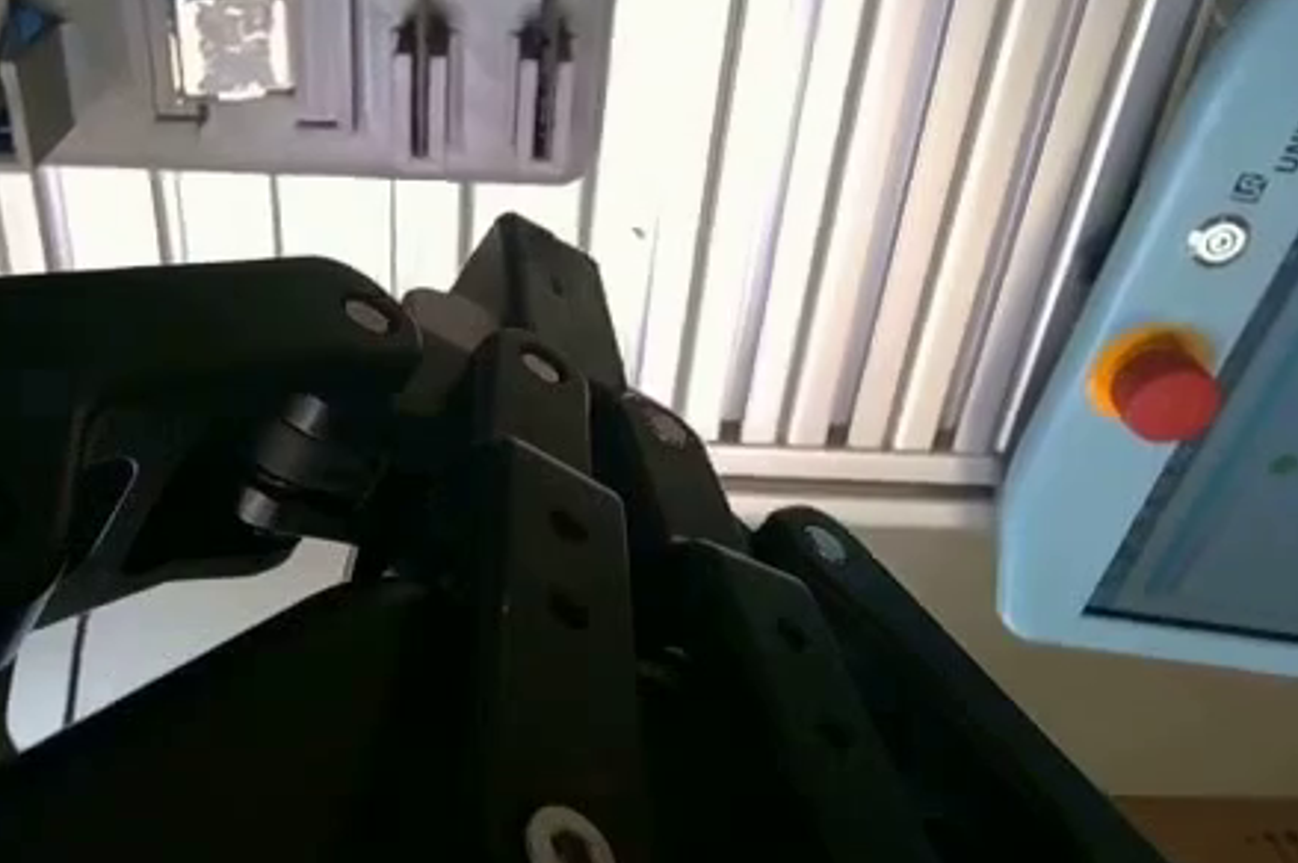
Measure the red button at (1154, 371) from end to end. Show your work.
Actual span ≈ 3.6 cm
Opposite edges: (1154, 326), (1154, 441)
Span in pixels = 441 - 326 = 115 px
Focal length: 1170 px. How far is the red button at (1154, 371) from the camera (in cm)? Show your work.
Depth = focal length * actual span / span in pixels = 1170 * 3.6 / 115 = 36.6 cm
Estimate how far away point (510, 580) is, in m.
0.082
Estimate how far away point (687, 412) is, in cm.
42.5
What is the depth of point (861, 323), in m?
0.407
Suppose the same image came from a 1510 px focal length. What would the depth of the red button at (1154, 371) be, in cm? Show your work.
Depth = focal length * actual span / span in pixels = 1510 * 3.6 / 115 = 47.3 cm
